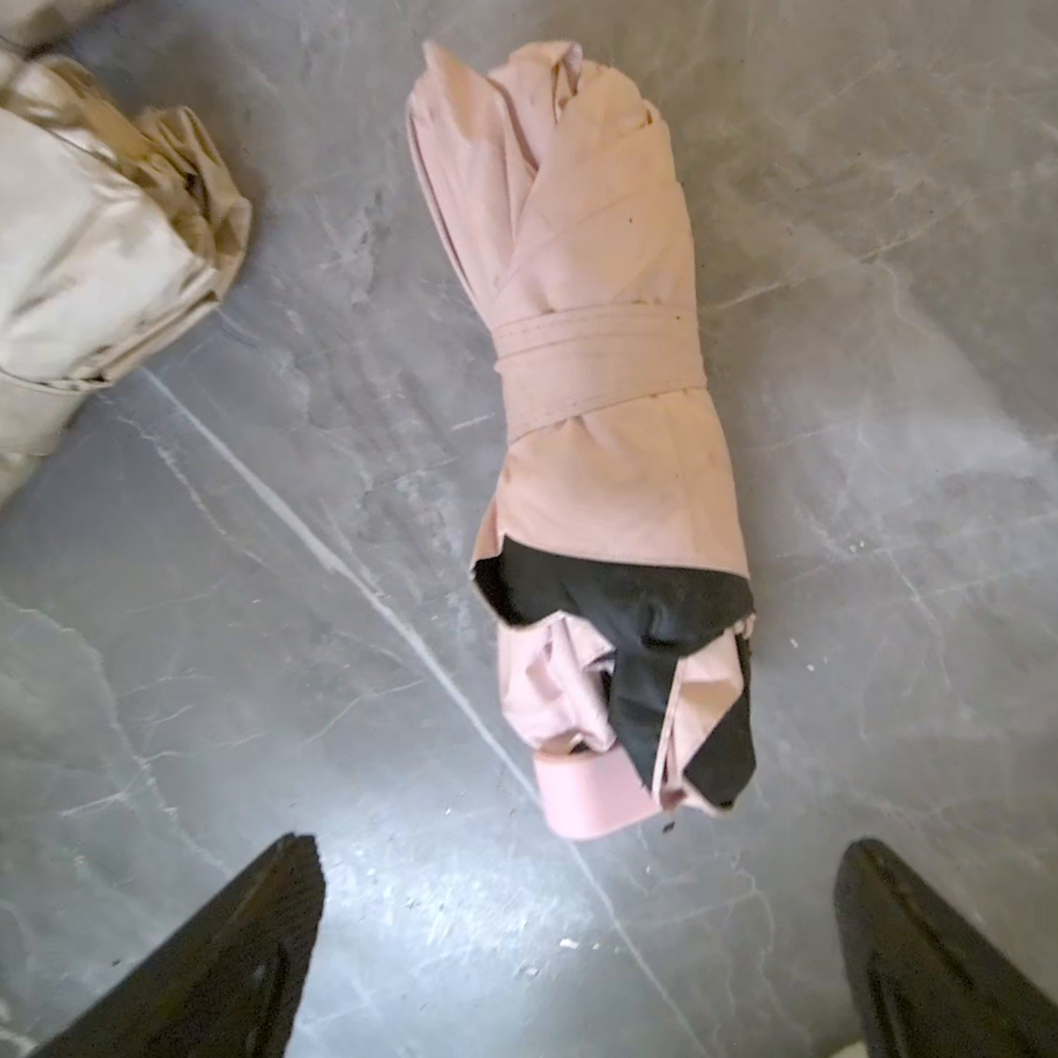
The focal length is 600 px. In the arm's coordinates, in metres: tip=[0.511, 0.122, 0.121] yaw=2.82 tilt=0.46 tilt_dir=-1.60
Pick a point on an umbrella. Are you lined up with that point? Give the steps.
Umbrella: at (610, 563)
Going straight down, the gripper lands at: (603, 732)
Gap right in the image ≈ 0.002 m
Gap up in the image ≈ 0.043 m
Image right, in the arm's axes = (cos(yaw), sin(yaw)) = (cos(2.82), sin(2.82)) = (-0.949, 0.316)
Image up, in the arm's axes = (-sin(yaw), cos(yaw)) = (-0.316, -0.949)
Move = gap right · image right + gap up · image up = 0.002 · (-0.949, 0.316) + 0.043 · (-0.316, -0.949) = (-0.015, -0.040) m
Target = tip + move = (0.511, 0.122) + (-0.015, -0.040) = (0.496, 0.082) m
Length of the move = √((-0.015)² + (-0.040)²) = 0.043 m
Lined up (within 0.02 m)? 0.043 ≥ 0.02, so no
